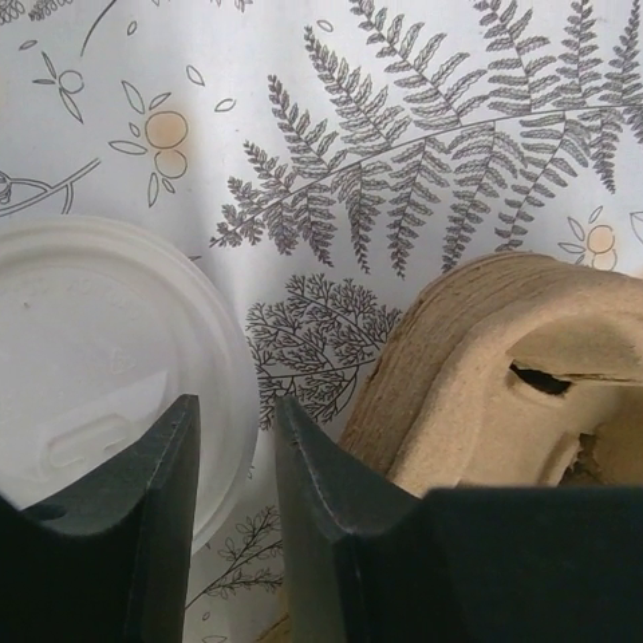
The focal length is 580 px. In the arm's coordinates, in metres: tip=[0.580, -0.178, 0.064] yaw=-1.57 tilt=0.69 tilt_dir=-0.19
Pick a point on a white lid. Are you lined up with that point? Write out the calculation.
White lid: pixel (54, 327)
Where the gripper would land if lowered vertically: (221, 361)
Gap right in the picture ≈ -0.052 m
Gap up in the picture ≈ 0.012 m
Picture right, in the arm's axes = (cos(yaw), sin(yaw)) = (cos(-1.57), sin(-1.57)) = (0.001, -1.000)
Picture up, in the arm's axes = (-sin(yaw), cos(yaw)) = (1.000, 0.001)
Move = gap right * picture right + gap up * picture up = -0.052 * (0.001, -1.000) + 0.012 * (1.000, 0.001) = (0.012, 0.052) m
Goal = tip + move = (0.580, -0.178) + (0.012, 0.052) = (0.592, -0.126) m
Length of the move = sqrt(0.012^2 + 0.052^2) = 0.053 m
Lined up (within 0.02 m)? 0.053 >= 0.02, so no
